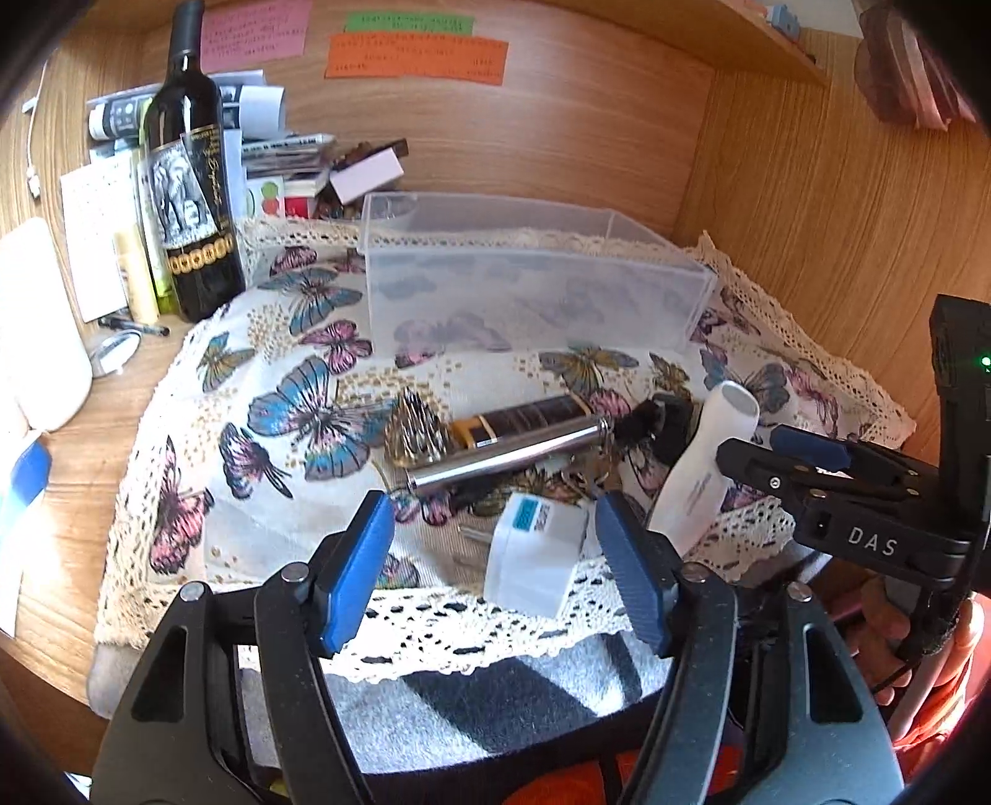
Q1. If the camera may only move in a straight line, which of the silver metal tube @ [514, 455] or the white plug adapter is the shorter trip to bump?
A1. the white plug adapter

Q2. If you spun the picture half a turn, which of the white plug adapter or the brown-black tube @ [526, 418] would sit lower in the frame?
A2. the brown-black tube

